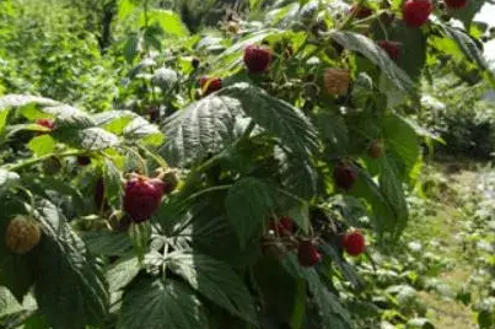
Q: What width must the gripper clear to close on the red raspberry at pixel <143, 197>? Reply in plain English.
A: The true width of the red raspberry at pixel <143, 197> is 1.9 cm.
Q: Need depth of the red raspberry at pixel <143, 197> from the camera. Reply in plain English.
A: Seen from the camera, the red raspberry at pixel <143, 197> lies at a depth of 53.4 cm.
